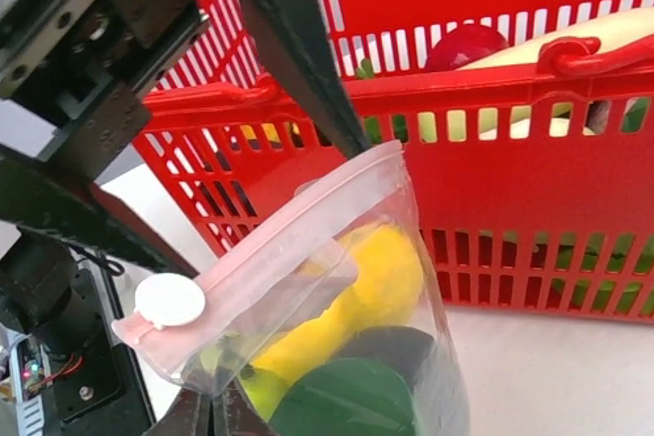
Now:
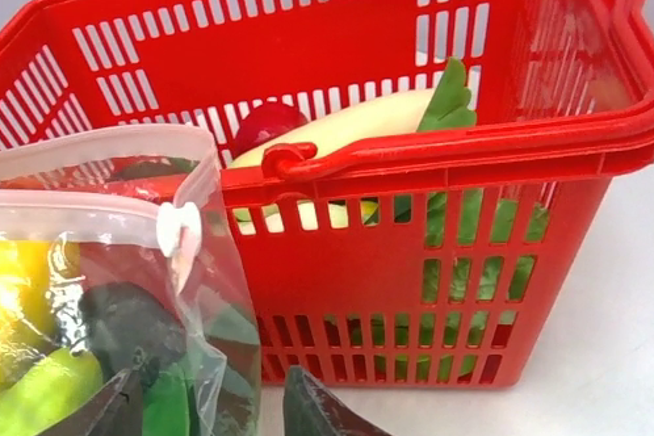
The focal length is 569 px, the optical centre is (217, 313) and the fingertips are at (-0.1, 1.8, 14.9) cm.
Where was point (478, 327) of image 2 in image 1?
out of view
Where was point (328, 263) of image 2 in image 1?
[562, 174]
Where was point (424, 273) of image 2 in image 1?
out of view
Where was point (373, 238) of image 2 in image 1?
[626, 147]
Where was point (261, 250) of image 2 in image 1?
[494, 158]
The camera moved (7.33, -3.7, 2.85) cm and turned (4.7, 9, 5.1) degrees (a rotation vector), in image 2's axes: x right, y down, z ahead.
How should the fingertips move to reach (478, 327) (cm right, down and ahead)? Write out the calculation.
Match in image 1: out of view, so can't triangulate
Depth ≈ 35.0 cm
Right of the camera ≈ 16.2 cm
Down from the camera ≈ 0.9 cm
Offset = (right, down, depth) − fingertips = (16.2, 0.9, 35.0) − (-0.1, 1.8, 14.9) = (16.3, -0.9, 20.1) cm
If I closed now, would that point be between the fingertips? no
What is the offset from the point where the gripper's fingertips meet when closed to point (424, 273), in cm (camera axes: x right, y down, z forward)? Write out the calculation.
Match in image 1: out of view, so can't triangulate
Depth ≈ 31.7 cm
Right of the camera = (x − centre x) × depth ÷ focal length = (424 − 217) × 31.7 ÷ 569 = 11.5 cm
Down from the camera = (y − centre y) × depth ÷ focal length = (273 − 313) × 31.7 ÷ 569 = -2.2 cm
Offset = (right, down, depth) − fingertips = (11.5, -2.2, 31.7) − (-0.1, 1.8, 14.9) = (11.6, -4.0, 16.8) cm
If I closed now, would that point be between the fingertips? no
